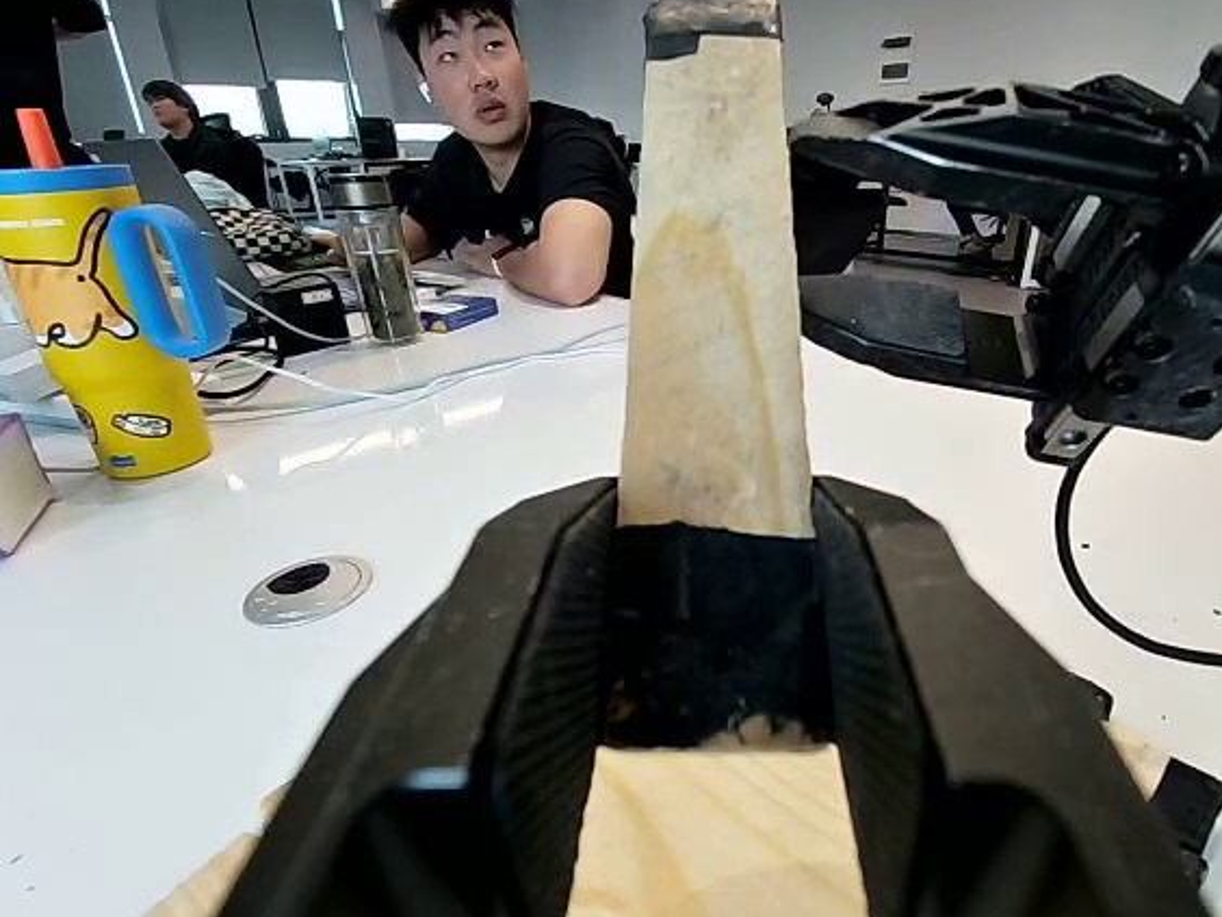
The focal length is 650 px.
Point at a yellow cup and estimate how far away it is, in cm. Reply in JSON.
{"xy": [74, 224], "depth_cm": 39.8}
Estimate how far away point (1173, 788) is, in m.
0.215
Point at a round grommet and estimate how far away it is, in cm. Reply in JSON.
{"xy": [310, 588], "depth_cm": 33.9}
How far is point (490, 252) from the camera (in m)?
1.150
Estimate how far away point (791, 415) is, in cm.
9.3
